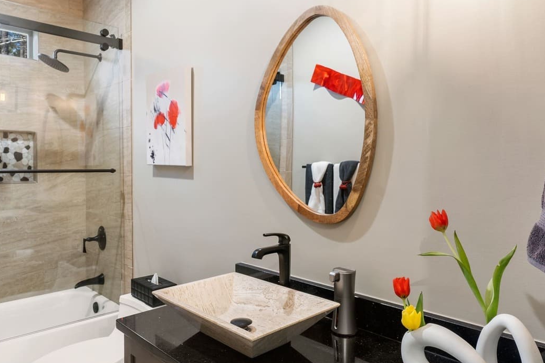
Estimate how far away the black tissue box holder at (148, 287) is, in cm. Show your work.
Opposite edges: (130, 288), (161, 304)
Actual span ≈ 19.1 cm
Apparent span = √((161 - 130)² + (304 - 288)²) = 35 px
Focal length ≈ 430 px
Depth = focal length × actual span / apparent span = 430 × 19.1 / 35 = 234.7 cm
